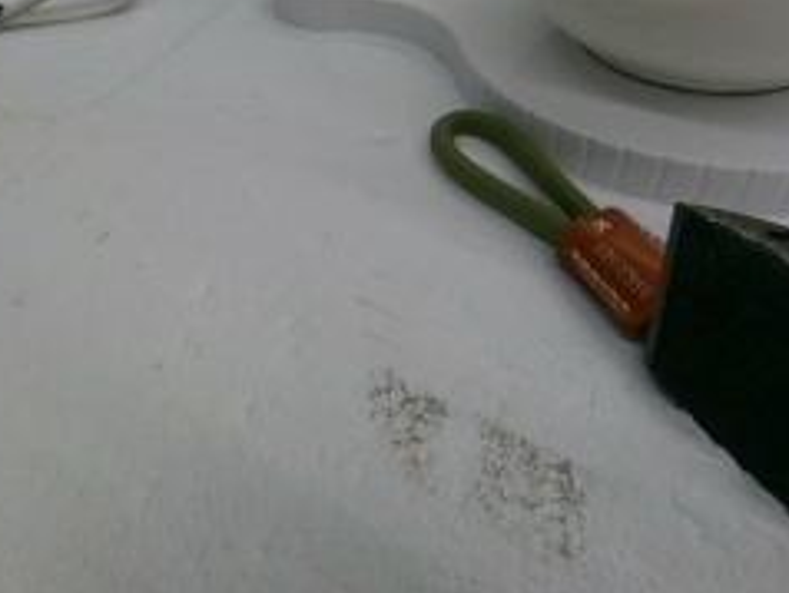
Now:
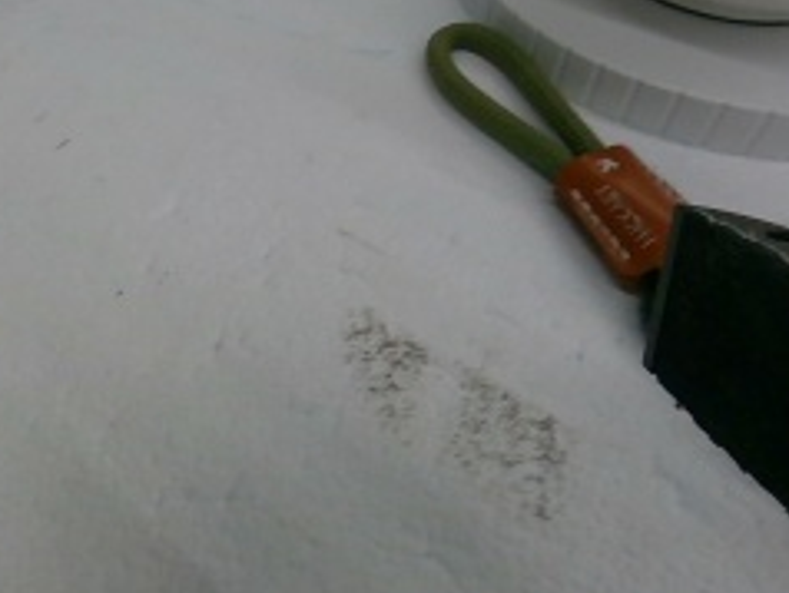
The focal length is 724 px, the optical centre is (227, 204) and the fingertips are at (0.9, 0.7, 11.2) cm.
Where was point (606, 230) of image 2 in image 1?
[606, 285]
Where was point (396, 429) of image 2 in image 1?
[421, 477]
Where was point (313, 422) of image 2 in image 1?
[342, 475]
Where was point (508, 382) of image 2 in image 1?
[525, 430]
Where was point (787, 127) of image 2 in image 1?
[769, 183]
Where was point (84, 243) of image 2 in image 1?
[124, 323]
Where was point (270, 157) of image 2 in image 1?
[291, 238]
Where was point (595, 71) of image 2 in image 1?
[585, 144]
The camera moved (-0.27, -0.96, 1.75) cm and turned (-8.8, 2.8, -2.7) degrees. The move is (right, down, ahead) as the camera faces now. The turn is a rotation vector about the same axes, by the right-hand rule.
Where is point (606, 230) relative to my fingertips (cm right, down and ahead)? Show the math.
Match in image 1: (606, 285)
Lens distortion: small
Without the rotation = (606, 285) rotated by (8.8, -2.8, 2.7) degrees = (558, 189)
Shift in x = 558 - 606 = -48 px
Pixels from centre = 558 - 227 = 331 px
Depth = (focal length × move right - pixels from centre × move ahead) / shift = (724 × (-0.27) - 331 × 1.75) / (-48) = (-195.48 - 579.25) / (-48) = -774.73 / (-48) = 16.1 cm
Right of the camera = (x - centre x) × depth / focal length = (606 - 227) × 16.1 / 724 = 8.4 cm
Down from the camera = (y - centre y) × depth / focal length = (230 - 204) × 16.1 / 724 = 0.6 cm
Offset = (right, down, depth) - fingertips = (8.4, 0.6, 16.1) - (0.9, 0.7, 11.2) = (7.5, -0.1, 4.9) cm
Between the fingers? no
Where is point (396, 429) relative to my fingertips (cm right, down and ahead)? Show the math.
Match in image 1: (421, 477)
Lens distortion: small
Without the rotation = (421, 477) rotated by (8.8, -2.8, 2.7) degrees = (366, 361)
Shift in y = 361 - 429 = -68 px
Pixels from centre = 361 - 204 = 157 px
Depth = (focal length × move down - pixels from centre × move ahead) / shift = (724 × (-0.96) - 157 × 1.75) / (-68) = (-695.04 - 274.75) / (-68) = -969.79 / (-68) = 14.3 cm
Right of the camera = (x - centre x) × depth / focal length = (396 - 227) × 14.3 / 724 = 3.3 cm
Down from the camera = (y - centre y) × depth / focal length = (429 - 204) × 14.3 / 724 = 4.4 cm
Offset = (right, down, depth) - fingertips = (3.3, 4.4, 14.3) - (0.9, 0.7, 11.2) = (2.4, 3.7, 3.1) cm
Between the fingers? no
